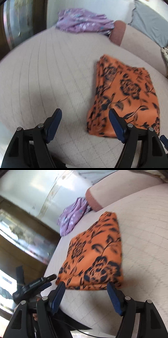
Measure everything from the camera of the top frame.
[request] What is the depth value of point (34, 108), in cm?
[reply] About 18.9 centimeters.
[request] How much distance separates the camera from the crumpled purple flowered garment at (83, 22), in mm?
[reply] About 455 millimeters.
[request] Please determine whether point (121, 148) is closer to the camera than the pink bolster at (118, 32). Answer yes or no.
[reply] Yes.
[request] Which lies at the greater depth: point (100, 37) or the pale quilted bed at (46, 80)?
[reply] Point (100, 37).
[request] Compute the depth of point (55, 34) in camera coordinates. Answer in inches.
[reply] About 17.6 inches.
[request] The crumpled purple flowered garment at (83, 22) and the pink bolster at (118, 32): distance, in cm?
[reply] About 27.5 centimeters.
